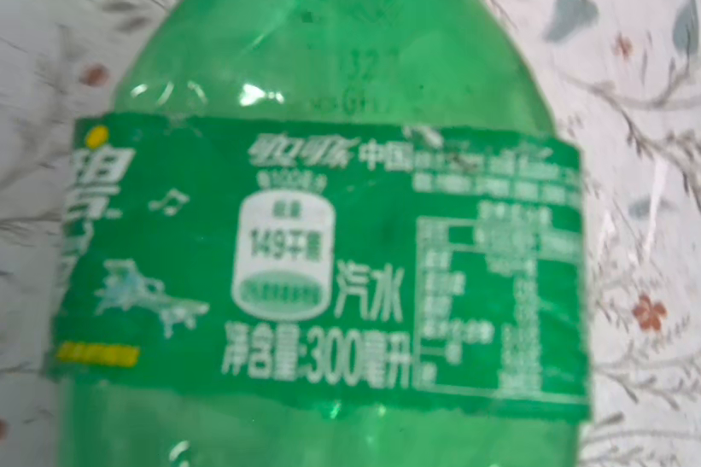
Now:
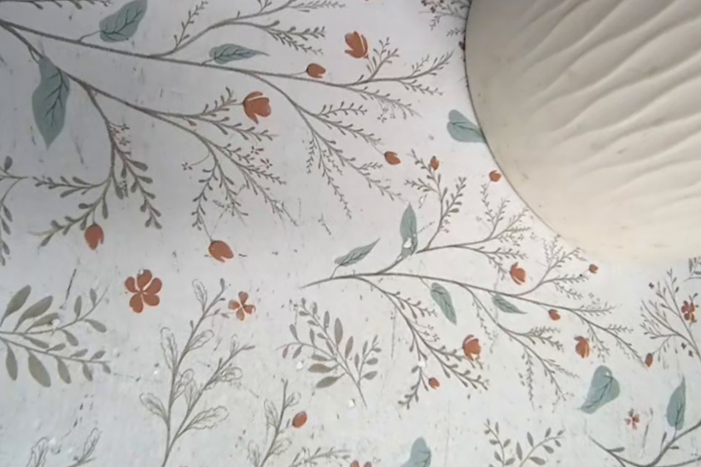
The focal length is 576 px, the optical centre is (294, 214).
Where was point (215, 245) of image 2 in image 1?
out of view
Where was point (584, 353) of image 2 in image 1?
out of view
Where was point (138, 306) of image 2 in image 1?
out of view
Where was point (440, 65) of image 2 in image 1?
out of view
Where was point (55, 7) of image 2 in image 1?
out of view
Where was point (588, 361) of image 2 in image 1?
out of view
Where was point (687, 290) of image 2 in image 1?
out of view
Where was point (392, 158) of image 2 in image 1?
out of view
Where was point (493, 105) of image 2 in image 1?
out of view
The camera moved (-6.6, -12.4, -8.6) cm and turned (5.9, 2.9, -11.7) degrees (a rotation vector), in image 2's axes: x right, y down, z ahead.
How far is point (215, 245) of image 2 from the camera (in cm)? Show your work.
Same point in image 1: out of view, so can't triangulate
Depth by eye ≈ 27.3 cm
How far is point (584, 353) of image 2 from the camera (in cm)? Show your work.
Same point in image 1: out of view, so can't triangulate
Depth by eye ≈ 33.6 cm
